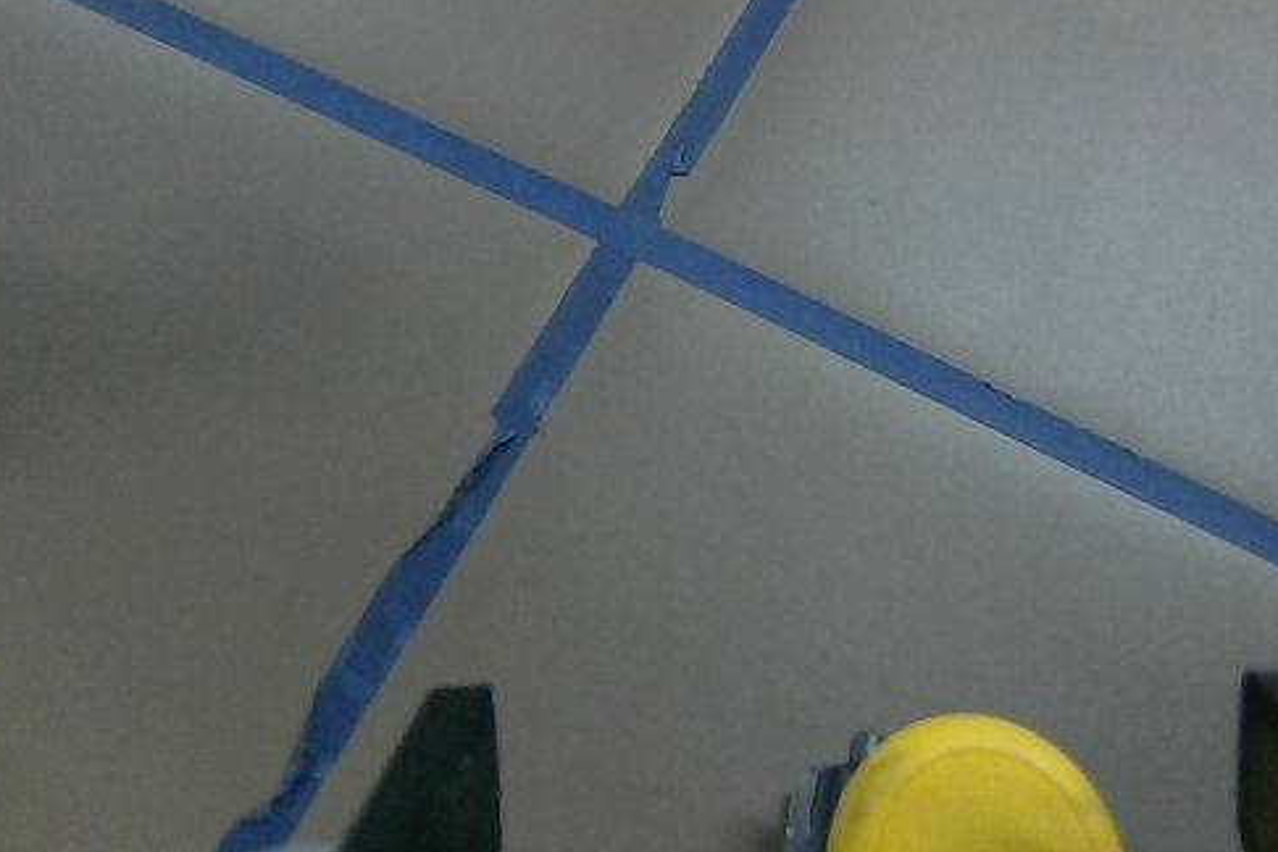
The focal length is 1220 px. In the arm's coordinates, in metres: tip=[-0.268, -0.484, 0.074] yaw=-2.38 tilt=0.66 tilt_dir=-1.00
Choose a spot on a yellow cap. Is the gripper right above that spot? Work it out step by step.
Yellow cap: at (979, 824)
Going straight down, the gripper lands at: (780, 800)
Offset right in the picture ≈ 0.013 m
Offset up in the picture ≈ -0.014 m
Picture right, in the arm's axes = (cos(yaw), sin(yaw)) = (cos(-2.38), sin(-2.38)) = (-0.724, -0.690)
Picture up, in the arm's axes = (-sin(yaw), cos(yaw)) = (0.690, -0.724)
Move = offset right × picture right + offset up × picture up = 0.013 × (-0.724, -0.690) + (-0.014) × (0.690, -0.724) = (-0.019, 0.001) m
Target = tip + move = (-0.268, -0.484) + (-0.019, 0.001) = (-0.287, -0.483) m
Distance to move = √((-0.019)² + 0.001²) = 0.019 m
Lined up (within 0.02 m)? 0.019 < 0.02, so yes
